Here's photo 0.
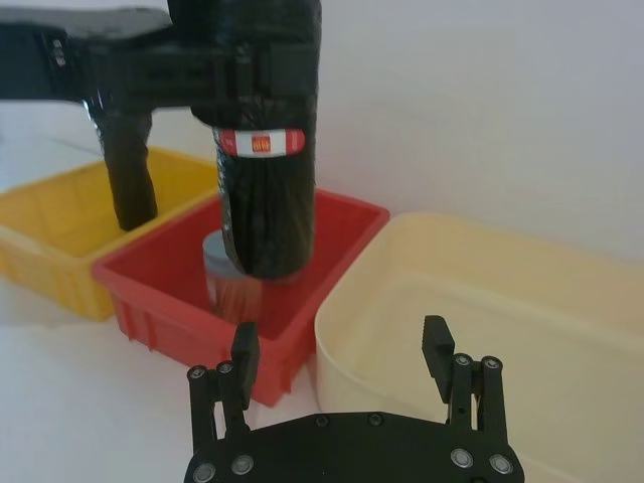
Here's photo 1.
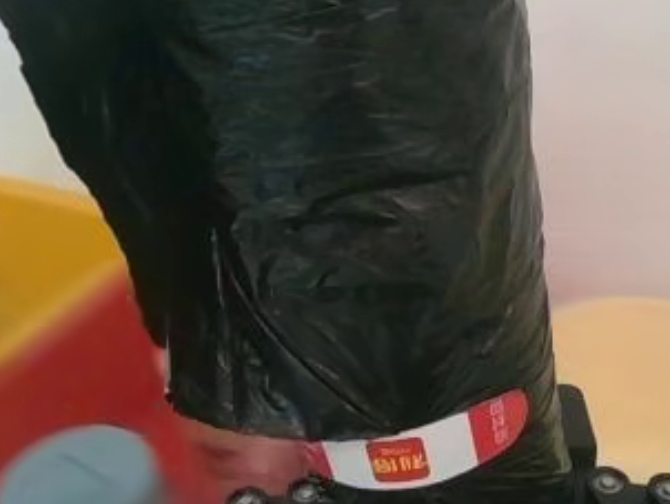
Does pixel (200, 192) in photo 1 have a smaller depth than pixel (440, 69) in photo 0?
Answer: yes
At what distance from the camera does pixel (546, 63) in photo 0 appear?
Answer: 14.1 inches
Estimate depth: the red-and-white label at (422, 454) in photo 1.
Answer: 4.7 inches
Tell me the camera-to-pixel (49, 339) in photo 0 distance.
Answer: 12.9 inches
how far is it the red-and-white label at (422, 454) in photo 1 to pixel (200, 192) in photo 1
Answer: 1.8 inches
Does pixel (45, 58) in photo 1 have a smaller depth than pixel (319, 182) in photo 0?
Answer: yes
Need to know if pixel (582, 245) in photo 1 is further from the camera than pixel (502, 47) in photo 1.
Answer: yes
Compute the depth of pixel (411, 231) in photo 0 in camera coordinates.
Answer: 16.9 inches
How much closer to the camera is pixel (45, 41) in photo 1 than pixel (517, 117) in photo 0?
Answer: 11.4 inches
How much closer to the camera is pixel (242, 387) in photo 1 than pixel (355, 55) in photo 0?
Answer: 12.4 inches
